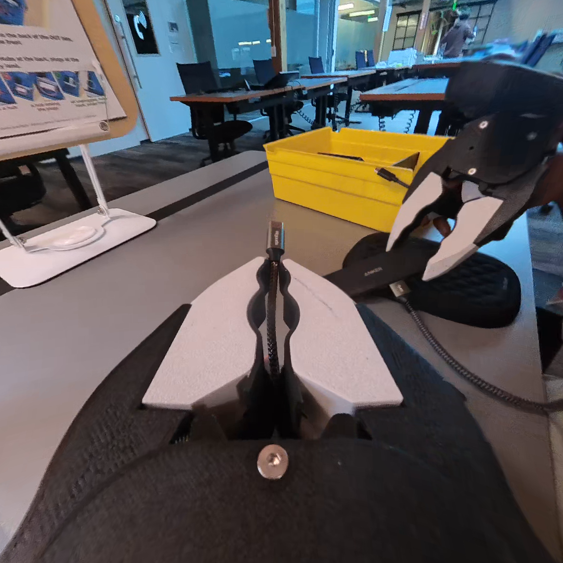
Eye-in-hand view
Camera-to-point (x=418, y=381) range?
A: 69mm B: 152mm
Answer: A
Camera-to-point (x=62, y=336) range?
A: 279mm B: 598mm
Answer: A
Camera-to-point (x=23, y=217) range?
A: 1433mm B: 2298mm C: 893mm
Answer: B
